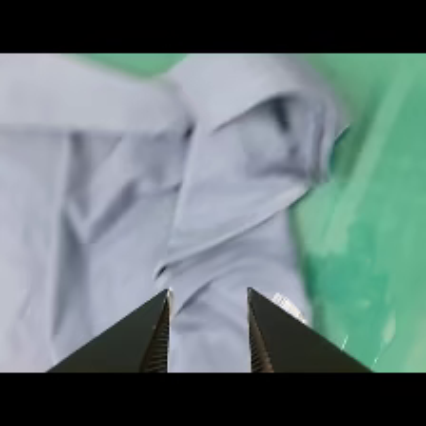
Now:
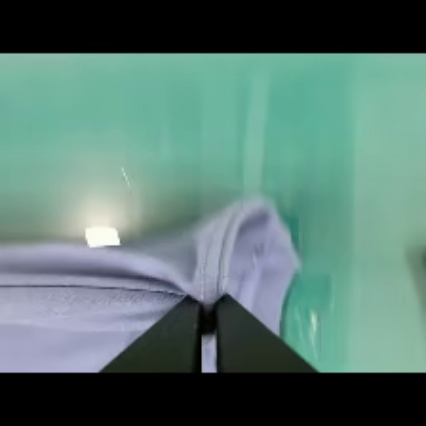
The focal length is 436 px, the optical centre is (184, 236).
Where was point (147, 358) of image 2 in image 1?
on the gripper
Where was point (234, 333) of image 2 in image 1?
on the gripper
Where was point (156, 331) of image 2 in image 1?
on the gripper
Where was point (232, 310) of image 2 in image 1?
on the gripper
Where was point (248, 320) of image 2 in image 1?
on the gripper
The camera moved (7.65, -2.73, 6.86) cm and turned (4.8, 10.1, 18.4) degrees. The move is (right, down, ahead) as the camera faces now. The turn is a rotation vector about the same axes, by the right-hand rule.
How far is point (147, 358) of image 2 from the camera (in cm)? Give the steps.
Match in image 1: it moves with the camera, so can't triangulate
Estimated depth ≈ 11.0 cm
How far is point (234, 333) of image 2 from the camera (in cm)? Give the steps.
Match in image 1: it moves with the camera, so can't triangulate
Estimated depth ≈ 12.7 cm
